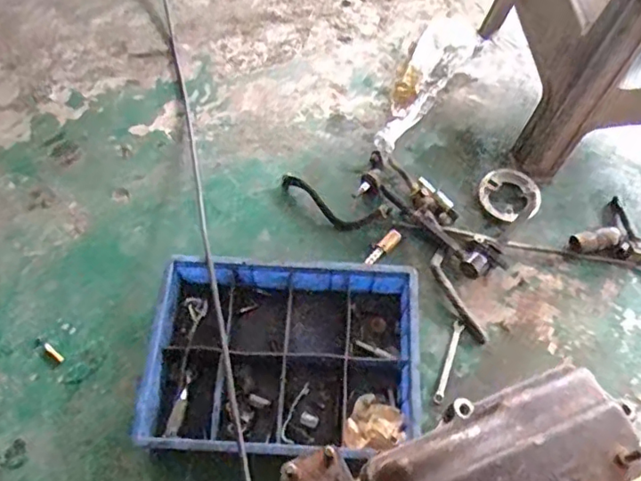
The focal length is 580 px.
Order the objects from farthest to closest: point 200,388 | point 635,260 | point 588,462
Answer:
1. point 635,260
2. point 200,388
3. point 588,462

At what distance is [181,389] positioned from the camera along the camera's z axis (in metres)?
0.990

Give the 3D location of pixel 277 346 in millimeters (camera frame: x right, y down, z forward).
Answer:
(-77, 187, 1026)

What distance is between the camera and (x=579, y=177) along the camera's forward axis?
123.8cm

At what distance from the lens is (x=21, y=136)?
1371 mm

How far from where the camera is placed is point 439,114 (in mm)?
1344

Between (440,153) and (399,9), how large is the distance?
0.465 m

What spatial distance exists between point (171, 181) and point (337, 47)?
0.543 meters

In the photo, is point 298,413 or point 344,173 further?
point 344,173

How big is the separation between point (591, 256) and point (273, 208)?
2.131ft

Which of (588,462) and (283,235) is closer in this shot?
(588,462)

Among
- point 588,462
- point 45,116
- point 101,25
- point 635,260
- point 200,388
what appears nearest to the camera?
point 588,462

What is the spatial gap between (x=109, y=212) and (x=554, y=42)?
3.129ft

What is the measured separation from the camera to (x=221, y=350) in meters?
1.004

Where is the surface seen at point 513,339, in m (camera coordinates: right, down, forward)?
(0.363, 0.187, 1.087)

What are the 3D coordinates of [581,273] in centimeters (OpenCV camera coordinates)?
(51.8, 6.4, 114.6)

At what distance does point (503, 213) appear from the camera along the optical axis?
119.7 cm

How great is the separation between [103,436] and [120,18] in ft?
3.670

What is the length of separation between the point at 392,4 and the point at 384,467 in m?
1.346

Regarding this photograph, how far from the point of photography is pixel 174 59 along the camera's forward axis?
1461mm

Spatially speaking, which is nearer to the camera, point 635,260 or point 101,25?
point 635,260

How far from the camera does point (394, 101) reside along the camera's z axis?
136.6 cm

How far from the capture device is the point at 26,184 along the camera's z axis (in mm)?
1284
